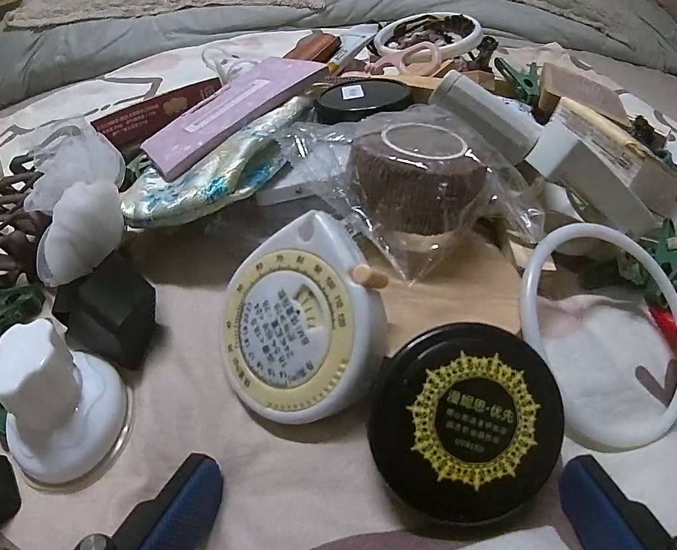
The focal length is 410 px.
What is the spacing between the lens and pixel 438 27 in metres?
0.28

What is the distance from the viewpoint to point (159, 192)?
0.15 metres

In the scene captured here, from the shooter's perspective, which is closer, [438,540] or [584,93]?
[438,540]

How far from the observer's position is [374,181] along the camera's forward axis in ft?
0.41

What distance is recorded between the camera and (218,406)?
11.3 centimetres

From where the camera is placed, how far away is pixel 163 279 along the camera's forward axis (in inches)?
6.03

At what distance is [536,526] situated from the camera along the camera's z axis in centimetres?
7.6

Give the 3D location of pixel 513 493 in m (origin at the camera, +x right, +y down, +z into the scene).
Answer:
(0.039, 0.048, 0.075)

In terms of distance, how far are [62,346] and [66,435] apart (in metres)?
0.03

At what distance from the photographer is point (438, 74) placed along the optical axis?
237mm

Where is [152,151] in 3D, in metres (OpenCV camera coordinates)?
(-0.098, -0.068, 0.191)

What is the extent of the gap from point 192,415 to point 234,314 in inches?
1.28

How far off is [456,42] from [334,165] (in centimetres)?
19.4

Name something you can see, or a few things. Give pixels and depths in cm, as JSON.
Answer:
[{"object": "black tin", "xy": [464, 430], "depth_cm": 8.1}]

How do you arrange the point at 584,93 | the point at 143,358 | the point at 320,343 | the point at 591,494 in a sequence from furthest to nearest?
the point at 584,93 > the point at 143,358 > the point at 320,343 > the point at 591,494

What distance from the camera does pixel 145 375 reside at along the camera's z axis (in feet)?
0.40

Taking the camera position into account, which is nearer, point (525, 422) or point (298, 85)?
point (525, 422)

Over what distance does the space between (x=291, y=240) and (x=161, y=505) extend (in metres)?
0.07
